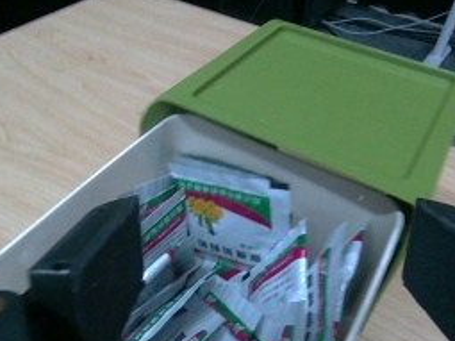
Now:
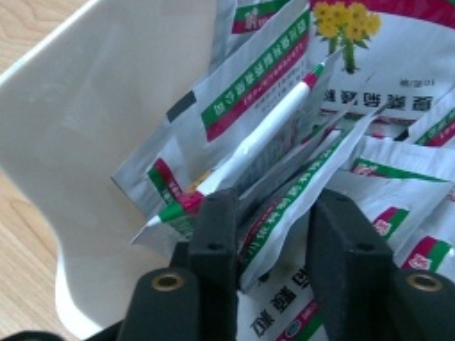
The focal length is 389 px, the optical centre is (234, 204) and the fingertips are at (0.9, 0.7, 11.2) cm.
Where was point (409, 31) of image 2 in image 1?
[240, 221]
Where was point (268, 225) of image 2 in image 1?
[134, 340]
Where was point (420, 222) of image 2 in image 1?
out of view
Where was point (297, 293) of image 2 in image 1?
out of view
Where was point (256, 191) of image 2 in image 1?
[142, 310]
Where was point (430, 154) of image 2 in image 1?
[238, 298]
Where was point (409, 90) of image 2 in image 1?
[246, 249]
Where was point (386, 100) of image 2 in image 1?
[235, 252]
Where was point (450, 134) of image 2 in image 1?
[260, 283]
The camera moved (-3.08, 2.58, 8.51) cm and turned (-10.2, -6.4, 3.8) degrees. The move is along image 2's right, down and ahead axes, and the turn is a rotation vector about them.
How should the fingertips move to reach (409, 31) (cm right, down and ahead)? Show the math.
In image 1: (240, 221)
Lens distortion: small
Without the rotation = (240, 221) rotated by (10.2, 6.4, -3.8) degrees = (283, 149)
Disparity in x = 283 - 409 = -126 px
Pixels from centre = 283 - 234 = 49 px
Depth = (focal length * move right - pixels from centre * move ahead) / disparity = (389 * (-3.08) - 49 * 8.51) / (-126) = (-1198.12 - 416.99) / (-126) = -1615.11 / (-126) = 12.8 cm
Right of the camera = (x - centre x) * depth / focal length = (409 - 234) * 12.8 / 389 = 5.8 cm
Down from the camera = (y - centre y) * depth / focal length = (31 - 204) * 12.8 / 389 = -5.7 cm
From the fingertips = (right, down, depth) - fingertips = (5.8, -5.7, 12.8) - (0.9, 0.7, 11.2) = (4.9, -6.4, 1.6) cm
If I closed now, would that point be between the fingertips? no
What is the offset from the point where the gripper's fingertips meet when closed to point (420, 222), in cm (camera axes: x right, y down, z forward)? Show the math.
In image 1: out of view, so can't triangulate
Estimated depth ≈ 9.4 cm
Right of the camera = (x - centre x) * depth / focal length = (420 - 234) * 9.4 / 389 = 4.5 cm
Down from the camera = (y - centre y) * depth / focal length = (222 - 204) * 9.4 / 389 = 0.4 cm
From the fingertips = (right, down, depth) - fingertips = (4.5, 0.4, 9.4) - (0.9, 0.7, 11.2) = (3.6, -0.3, -1.8) cm
If I closed now, would that point be between the fingertips? maybe
